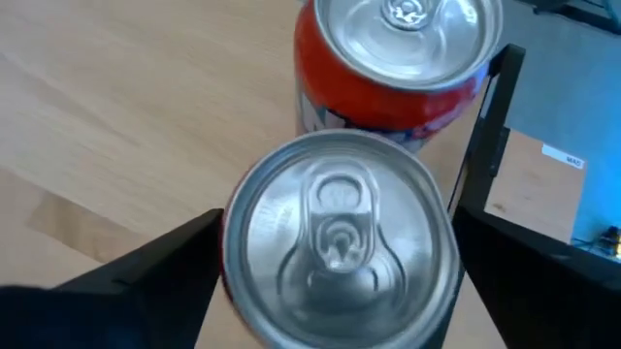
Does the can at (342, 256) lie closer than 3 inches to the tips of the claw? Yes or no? Yes
